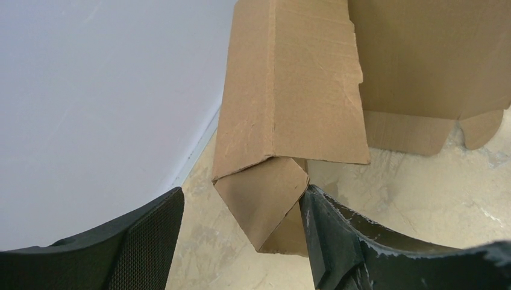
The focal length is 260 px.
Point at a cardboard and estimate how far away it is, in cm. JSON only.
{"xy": [291, 121], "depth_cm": 14.8}
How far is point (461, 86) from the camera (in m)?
0.31
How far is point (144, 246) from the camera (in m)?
0.10
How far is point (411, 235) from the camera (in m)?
0.37
